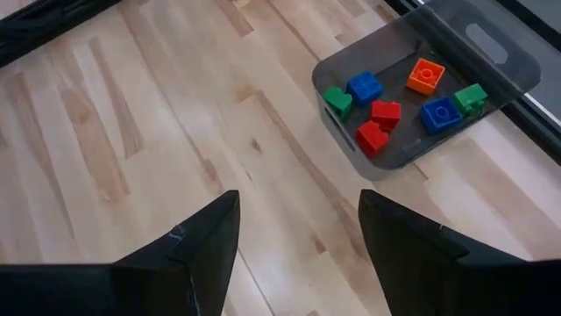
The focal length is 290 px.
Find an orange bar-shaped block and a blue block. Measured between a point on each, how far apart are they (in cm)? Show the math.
Orange bar-shaped block: pixel (427, 73), depth ~ 34.7 cm
Blue block: pixel (441, 117), depth ~ 32.5 cm
Gap in the image plane ~ 5.7 cm
Depth gap = 34.7 - 32.5 = 2.2 cm
Straight-line distance = sqrt(gap in the image plane**2 + depth gap**2) = sqrt(5.7**2 + 2.2**2) = 6.1 cm
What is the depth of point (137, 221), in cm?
35.9
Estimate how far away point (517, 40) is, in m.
0.286
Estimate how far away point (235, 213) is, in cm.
9.3
